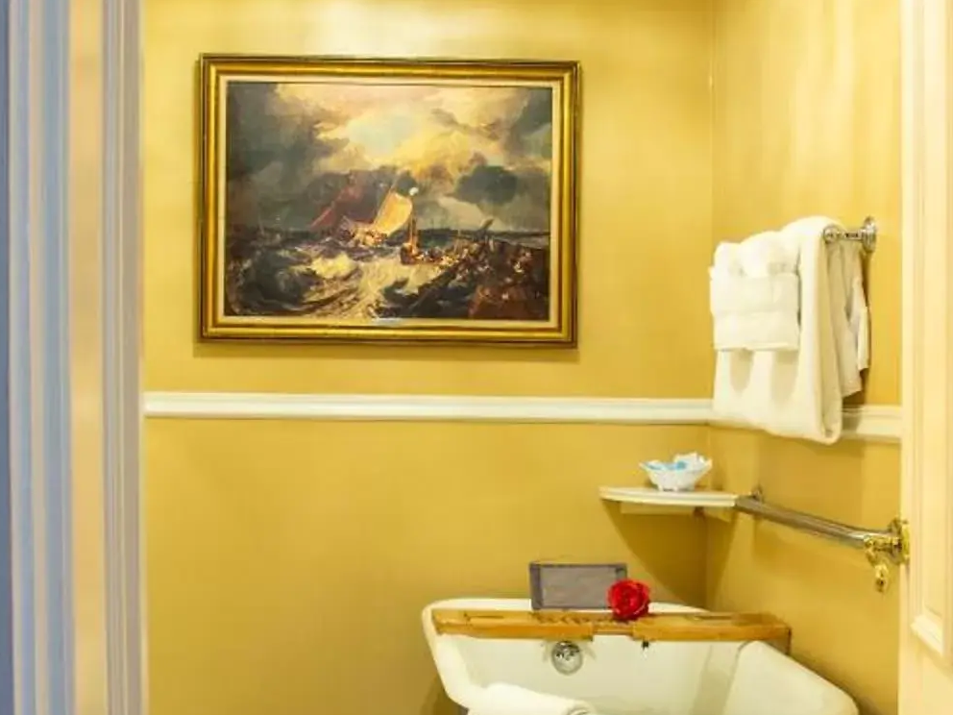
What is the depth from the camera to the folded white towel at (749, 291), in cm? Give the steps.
Edge pixels: (762, 233), (762, 352)
Real span across the view ≈ 27.2 cm
Span in the image = 352 − 233 = 119 px
Focal length ≈ 1490 px
Depth = focal length × real span ÷ span in the image = 1490 × 27.2 ÷ 119 = 340.6 cm
